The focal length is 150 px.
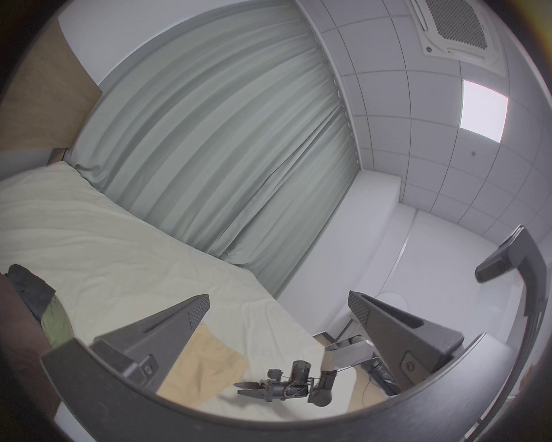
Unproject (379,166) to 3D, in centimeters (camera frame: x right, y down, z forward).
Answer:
(184.5, -97.0, 222.8)

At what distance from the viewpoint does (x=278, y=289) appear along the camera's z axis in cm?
225.2

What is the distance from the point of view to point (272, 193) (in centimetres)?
147.0

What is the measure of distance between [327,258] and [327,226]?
537 millimetres

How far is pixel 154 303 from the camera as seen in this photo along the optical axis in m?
0.399

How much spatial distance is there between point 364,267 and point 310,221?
3.784 feet

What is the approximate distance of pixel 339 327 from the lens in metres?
1.975

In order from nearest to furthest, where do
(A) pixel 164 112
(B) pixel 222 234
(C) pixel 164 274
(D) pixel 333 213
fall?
1. (C) pixel 164 274
2. (A) pixel 164 112
3. (B) pixel 222 234
4. (D) pixel 333 213

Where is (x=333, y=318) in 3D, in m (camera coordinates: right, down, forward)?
(0.921, 1.535, 2.026)

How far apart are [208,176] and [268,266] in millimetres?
1340

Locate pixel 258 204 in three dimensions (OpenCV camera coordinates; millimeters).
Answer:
(-162, -159, 1414)

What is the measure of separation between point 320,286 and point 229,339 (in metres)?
1.825

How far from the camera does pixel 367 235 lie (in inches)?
80.62

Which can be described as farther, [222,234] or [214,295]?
[222,234]

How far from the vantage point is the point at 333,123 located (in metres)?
1.680

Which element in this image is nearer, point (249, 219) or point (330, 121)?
point (249, 219)

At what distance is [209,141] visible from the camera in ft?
3.247

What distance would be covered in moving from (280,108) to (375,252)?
254.7 centimetres

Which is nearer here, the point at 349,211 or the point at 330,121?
the point at 330,121

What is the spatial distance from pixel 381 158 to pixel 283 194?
6.215ft

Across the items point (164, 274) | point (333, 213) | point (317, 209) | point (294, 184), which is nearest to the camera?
point (164, 274)

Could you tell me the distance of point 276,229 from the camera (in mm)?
1725

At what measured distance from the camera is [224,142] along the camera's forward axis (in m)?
1.031
